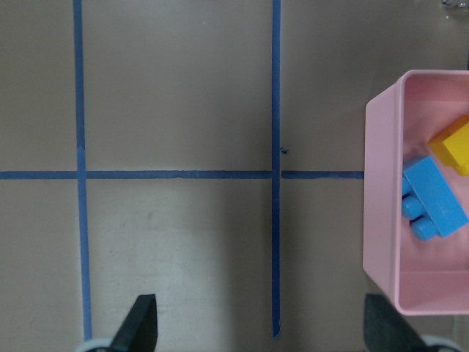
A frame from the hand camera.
**Question:** Before grasping the block at pixel (434, 210), does the gripper need to go left? (yes/no)
**Answer:** no

**Question:** How far is it, along the gripper's heading, from the fingertips to the block at pixel (434, 210)? Reply in plain English.
**Answer:** 26 cm in the pointing direction.

